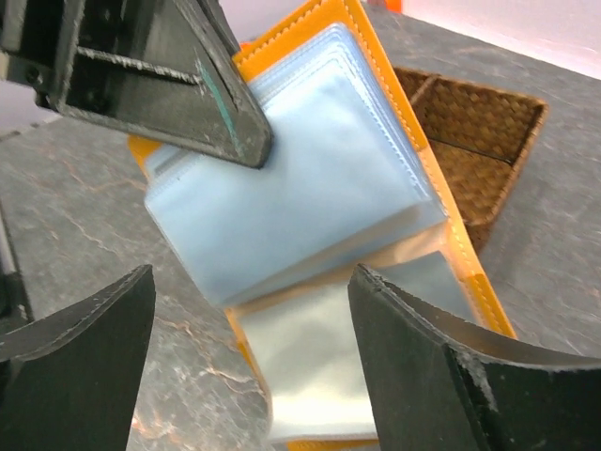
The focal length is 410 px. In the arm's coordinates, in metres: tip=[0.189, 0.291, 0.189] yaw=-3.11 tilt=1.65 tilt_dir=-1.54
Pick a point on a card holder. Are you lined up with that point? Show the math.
Card holder: pixel (339, 182)
Where the gripper would land, going straight down: (253, 280)
Gap right in the picture ~ 0.032 m
Gap up in the picture ~ 0.010 m
Picture right, in the arm's axes = (cos(yaw), sin(yaw)) = (cos(-3.11), sin(-3.11)) = (-1.000, -0.032)
Picture up, in the arm's axes = (-sin(yaw), cos(yaw)) = (0.032, -1.000)
Move = gap right * picture right + gap up * picture up = 0.032 * (-1.000, -0.032) + 0.010 * (0.032, -1.000) = (-0.032, -0.011) m
New position = tip + move = (0.189, 0.291) + (-0.032, -0.011) = (0.157, 0.280) m
Distance to move = sqrt((-0.032)**2 + (-0.011)**2) = 0.034 m
Lined up (within 0.02 m)? 0.034 >= 0.02, so no
